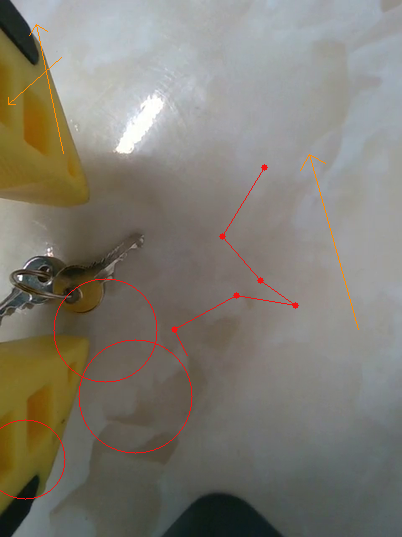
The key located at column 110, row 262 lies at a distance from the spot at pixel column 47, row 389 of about 3.6 cm.
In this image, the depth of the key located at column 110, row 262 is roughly 9.3 cm.
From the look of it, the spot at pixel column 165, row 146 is 9.1 cm from the camera.
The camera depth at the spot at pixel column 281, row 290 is 8.5 cm.
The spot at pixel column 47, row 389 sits 7.0 cm from the camera.
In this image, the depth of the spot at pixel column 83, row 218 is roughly 9.5 cm.
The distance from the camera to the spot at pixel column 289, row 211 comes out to 8.5 cm.
